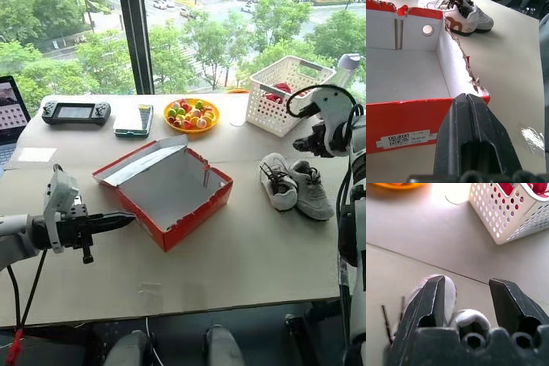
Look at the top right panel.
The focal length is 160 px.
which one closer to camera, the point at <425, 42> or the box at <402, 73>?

box at <402, 73>

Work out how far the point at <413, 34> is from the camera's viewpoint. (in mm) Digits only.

242

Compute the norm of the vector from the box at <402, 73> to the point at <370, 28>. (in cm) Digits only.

7.9

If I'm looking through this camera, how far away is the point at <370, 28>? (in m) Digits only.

0.216

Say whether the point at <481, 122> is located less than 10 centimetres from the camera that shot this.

Yes

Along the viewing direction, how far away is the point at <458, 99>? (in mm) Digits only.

80

